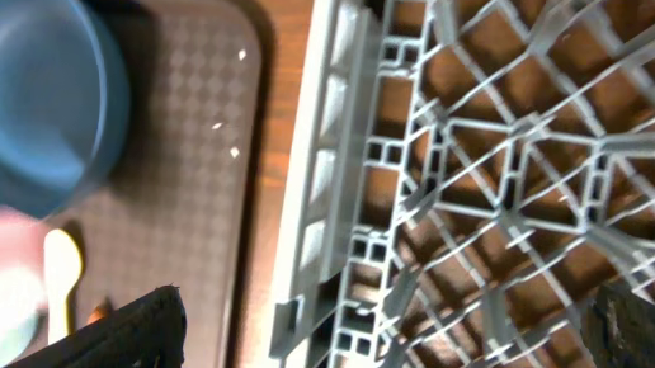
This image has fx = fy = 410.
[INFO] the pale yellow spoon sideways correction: 269 mm to the left
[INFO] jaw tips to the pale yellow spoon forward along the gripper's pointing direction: 209 mm
